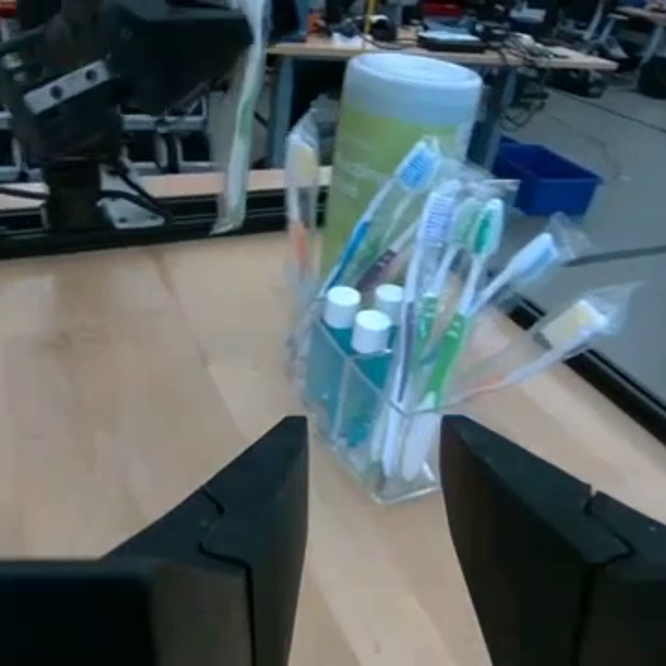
Is the toothbrush @ (413, 174) found on the right side of the jaws from the camera's view? Answer yes or no.
Yes
What is the projected distance from the fingertips to the toothbrush @ (413, 174) along the approach direction, in mm?
315 mm
In the wrist cam, what up/down offset separates the end effector's pointing axis from the toothbrush @ (413, 174), in mm?
Up: 16 mm
